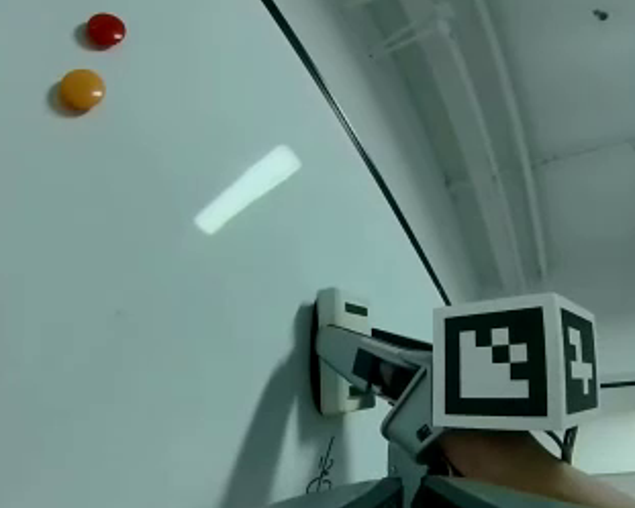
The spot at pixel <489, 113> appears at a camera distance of 6.0 feet.
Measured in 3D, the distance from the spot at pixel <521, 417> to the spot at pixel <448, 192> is 8.0 feet.
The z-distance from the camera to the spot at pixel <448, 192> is 7.5 feet.
